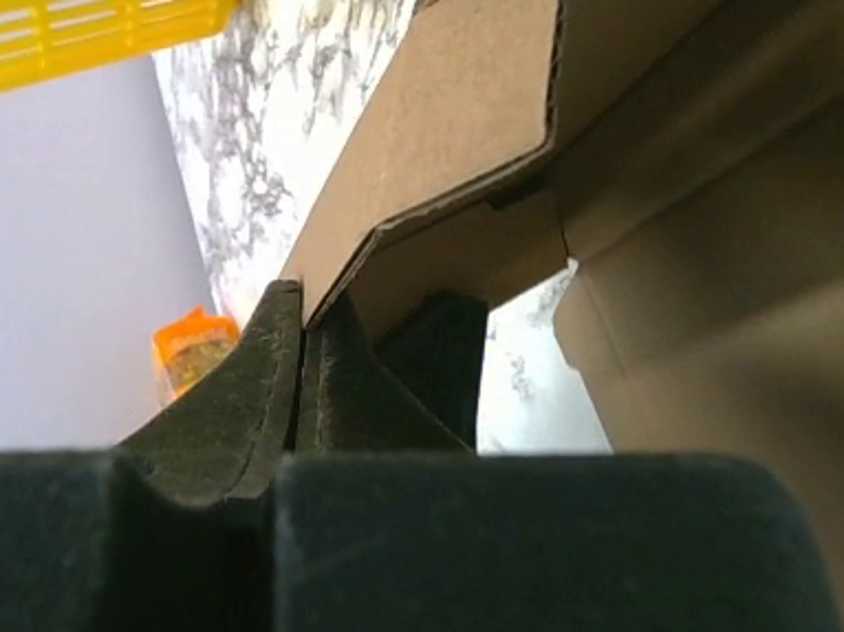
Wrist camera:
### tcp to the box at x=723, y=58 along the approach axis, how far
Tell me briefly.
The box is 0.045 m ahead.

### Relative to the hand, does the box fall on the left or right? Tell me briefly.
The answer is right.

